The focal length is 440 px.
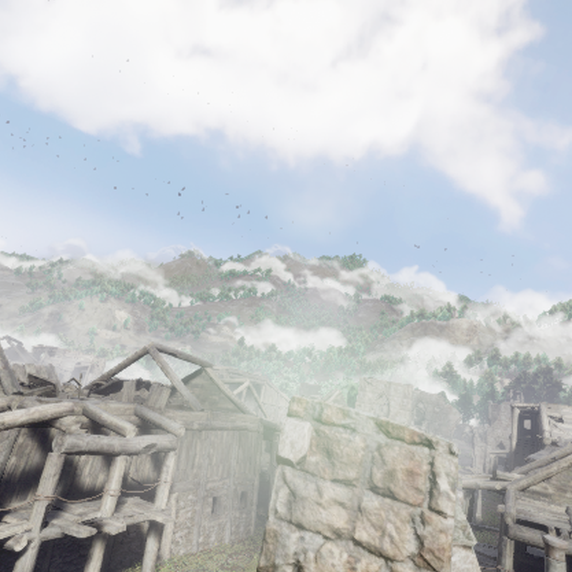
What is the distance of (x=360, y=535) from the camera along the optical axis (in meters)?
3.08

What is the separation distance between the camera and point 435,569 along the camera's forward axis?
2.86 m

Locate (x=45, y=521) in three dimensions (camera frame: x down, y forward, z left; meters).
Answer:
(6.49, 13.04, 6.52)

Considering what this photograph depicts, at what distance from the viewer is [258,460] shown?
2535 centimetres

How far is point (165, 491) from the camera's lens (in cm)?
1618

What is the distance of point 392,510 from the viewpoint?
3044 millimetres

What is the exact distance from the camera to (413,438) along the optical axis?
3.12 m

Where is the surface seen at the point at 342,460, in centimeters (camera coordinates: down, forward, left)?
(128, 327, -43)

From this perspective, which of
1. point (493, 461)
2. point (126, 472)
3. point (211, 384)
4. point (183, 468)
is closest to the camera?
point (126, 472)

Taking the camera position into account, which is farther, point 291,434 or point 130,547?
point 130,547

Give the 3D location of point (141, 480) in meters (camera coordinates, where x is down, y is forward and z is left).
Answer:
(7.62, 18.17, 5.53)

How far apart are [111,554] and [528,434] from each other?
134 ft

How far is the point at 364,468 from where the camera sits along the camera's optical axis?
3.20m

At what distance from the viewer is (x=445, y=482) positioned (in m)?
2.97

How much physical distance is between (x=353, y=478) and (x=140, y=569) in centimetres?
1729

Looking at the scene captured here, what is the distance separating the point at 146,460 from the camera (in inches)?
724

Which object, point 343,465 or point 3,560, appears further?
point 3,560

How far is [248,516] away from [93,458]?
1125 centimetres

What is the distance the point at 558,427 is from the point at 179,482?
1158 inches

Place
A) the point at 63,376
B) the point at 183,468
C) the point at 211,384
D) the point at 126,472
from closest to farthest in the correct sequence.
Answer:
1. the point at 126,472
2. the point at 183,468
3. the point at 211,384
4. the point at 63,376

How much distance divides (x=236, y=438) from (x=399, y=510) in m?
21.8

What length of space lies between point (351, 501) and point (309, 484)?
1.09ft

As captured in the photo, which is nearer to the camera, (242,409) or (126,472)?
(126,472)
